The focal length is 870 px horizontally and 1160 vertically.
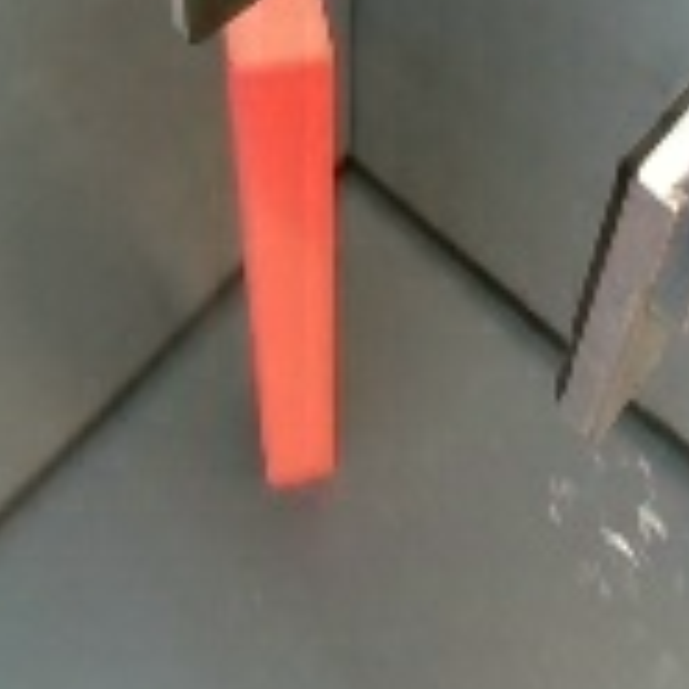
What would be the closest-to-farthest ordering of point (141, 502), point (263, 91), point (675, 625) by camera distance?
1. point (263, 91)
2. point (675, 625)
3. point (141, 502)

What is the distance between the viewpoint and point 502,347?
368mm

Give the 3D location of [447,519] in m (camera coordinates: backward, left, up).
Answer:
(-0.331, -0.039, -0.050)

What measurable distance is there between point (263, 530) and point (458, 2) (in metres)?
0.193

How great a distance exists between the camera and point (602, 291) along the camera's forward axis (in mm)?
127

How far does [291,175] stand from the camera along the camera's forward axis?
0.802 feet

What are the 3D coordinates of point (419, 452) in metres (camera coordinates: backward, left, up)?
(-0.344, -0.030, -0.032)

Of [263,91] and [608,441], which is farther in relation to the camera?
[608,441]

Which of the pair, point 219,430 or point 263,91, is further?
point 219,430

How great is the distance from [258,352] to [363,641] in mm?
86

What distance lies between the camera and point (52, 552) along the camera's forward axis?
1.059 ft

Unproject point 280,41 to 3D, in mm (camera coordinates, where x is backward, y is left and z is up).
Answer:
(-224, 16, 59)

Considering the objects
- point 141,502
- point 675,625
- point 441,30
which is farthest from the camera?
point 441,30

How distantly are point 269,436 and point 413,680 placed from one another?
83 millimetres

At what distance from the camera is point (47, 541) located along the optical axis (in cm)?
32.5

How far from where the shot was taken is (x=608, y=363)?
13.2 cm

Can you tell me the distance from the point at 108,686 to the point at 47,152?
15.0 centimetres

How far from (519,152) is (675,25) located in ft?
0.232

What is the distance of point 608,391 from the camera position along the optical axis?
5.32 inches

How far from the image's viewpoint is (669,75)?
340 mm

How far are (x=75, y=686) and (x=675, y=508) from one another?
22.6 centimetres

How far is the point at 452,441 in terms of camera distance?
0.347 m
